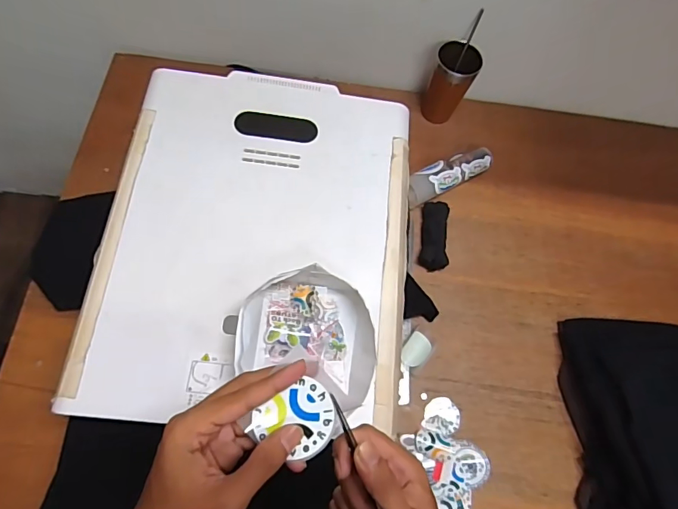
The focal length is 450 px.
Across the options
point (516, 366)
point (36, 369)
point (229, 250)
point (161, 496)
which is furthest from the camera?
point (516, 366)

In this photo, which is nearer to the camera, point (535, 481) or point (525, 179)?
point (535, 481)

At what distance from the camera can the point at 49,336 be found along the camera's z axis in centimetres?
69.2

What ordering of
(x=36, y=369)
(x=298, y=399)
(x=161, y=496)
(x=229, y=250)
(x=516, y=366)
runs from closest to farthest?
(x=161, y=496) < (x=298, y=399) < (x=229, y=250) < (x=36, y=369) < (x=516, y=366)

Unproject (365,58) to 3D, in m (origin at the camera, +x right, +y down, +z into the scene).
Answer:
(0.060, -0.444, 1.013)

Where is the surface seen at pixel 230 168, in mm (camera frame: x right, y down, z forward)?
(-155, -122, 637)

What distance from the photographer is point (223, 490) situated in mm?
293

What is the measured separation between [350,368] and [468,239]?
1.273ft

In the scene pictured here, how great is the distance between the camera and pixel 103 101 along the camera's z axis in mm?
864

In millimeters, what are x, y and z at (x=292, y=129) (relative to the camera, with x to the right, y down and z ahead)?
(-69, -187, 668)

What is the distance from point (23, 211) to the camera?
1.575 meters

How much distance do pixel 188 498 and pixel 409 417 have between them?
1.554 feet

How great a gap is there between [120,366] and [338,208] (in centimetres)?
34.2

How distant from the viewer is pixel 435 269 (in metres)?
0.787

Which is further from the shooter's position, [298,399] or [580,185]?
[580,185]

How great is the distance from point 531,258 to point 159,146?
2.176 ft

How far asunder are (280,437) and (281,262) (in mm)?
315

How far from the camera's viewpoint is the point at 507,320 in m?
0.784

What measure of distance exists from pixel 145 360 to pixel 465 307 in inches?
20.44

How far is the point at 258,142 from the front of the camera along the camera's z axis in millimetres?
657

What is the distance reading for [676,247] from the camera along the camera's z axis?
2.804ft

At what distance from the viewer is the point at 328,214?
0.627 metres

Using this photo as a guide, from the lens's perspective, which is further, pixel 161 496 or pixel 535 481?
pixel 535 481
